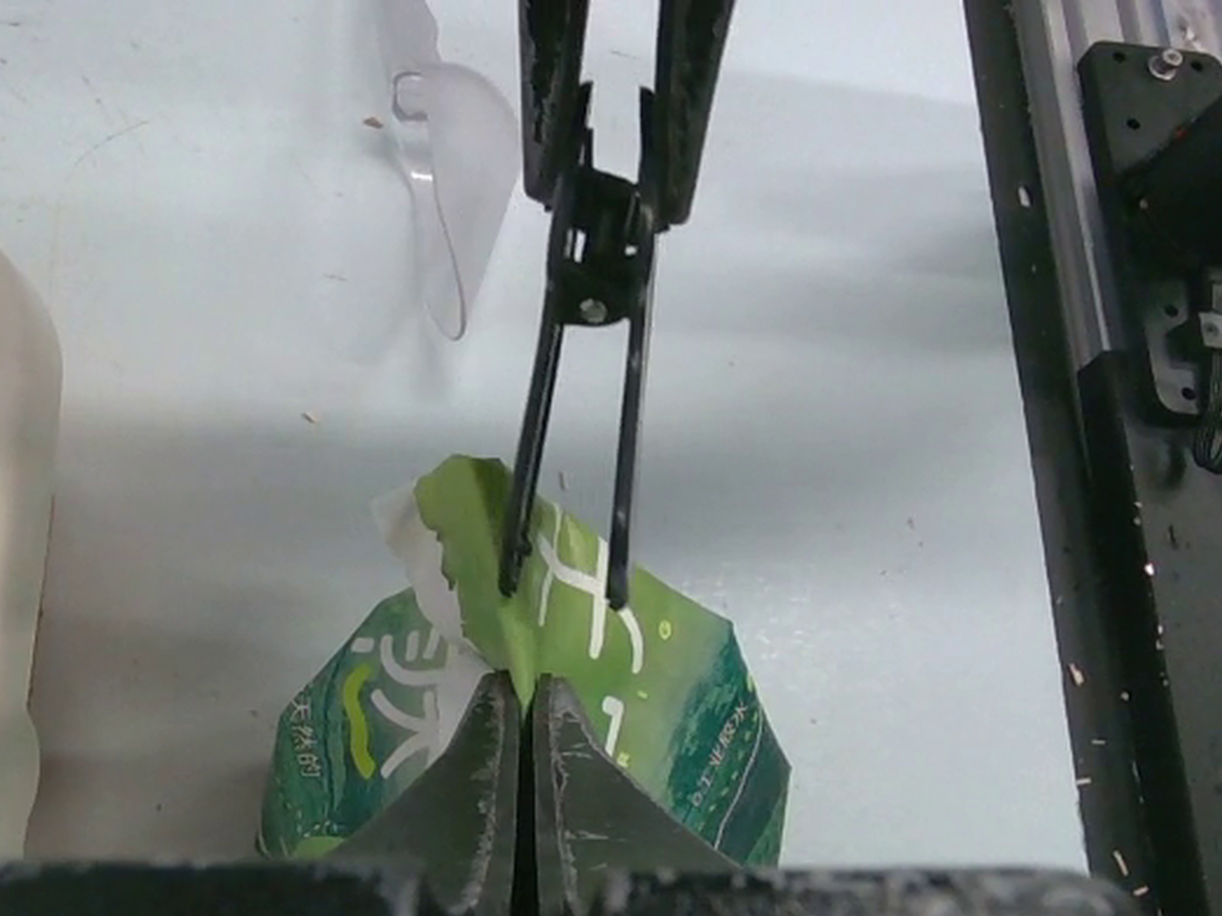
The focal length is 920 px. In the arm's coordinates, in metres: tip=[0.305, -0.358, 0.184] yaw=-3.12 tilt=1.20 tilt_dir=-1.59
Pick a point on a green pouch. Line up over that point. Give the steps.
Green pouch: pixel (655, 667)
Where the gripper would land: (493, 777)
Offset right in the image ≈ 0.029 m
Offset up in the image ≈ 0.009 m
Image right, in the arm's axes = (cos(yaw), sin(yaw)) = (cos(-3.12), sin(-3.12)) = (-1.000, -0.022)
Image up, in the arm's axes = (-sin(yaw), cos(yaw)) = (0.022, -1.000)
Move = offset right × image right + offset up × image up = 0.029 × (-1.000, -0.022) + 0.009 × (0.022, -1.000) = (-0.029, -0.010) m
Goal = tip + move = (0.305, -0.358) + (-0.029, -0.010) = (0.276, -0.368) m
Length of the move = √((-0.029)² + (-0.010)²) = 0.031 m
Already lined up (within 0.02 m)? 0.031 ≥ 0.02, so no
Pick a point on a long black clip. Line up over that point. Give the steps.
Long black clip: pixel (608, 223)
Where the gripper would land: (493, 777)
Offset right in the image ≈ 0.010 m
Offset up in the image ≈ 0.063 m
Image right, in the arm's axes = (cos(yaw), sin(yaw)) = (cos(-3.12), sin(-3.12)) = (-1.000, -0.022)
Image up, in the arm's axes = (-sin(yaw), cos(yaw)) = (0.022, -1.000)
Move = offset right × image right + offset up × image up = 0.010 × (-1.000, -0.022) + 0.063 × (0.022, -1.000) = (-0.009, -0.063) m
Goal = tip + move = (0.305, -0.358) + (-0.009, -0.063) = (0.296, -0.421) m
Length of the move = √((-0.009)² + (-0.063)²) = 0.064 m
Already lined up (within 0.02 m)? 0.064 ≥ 0.02, so no
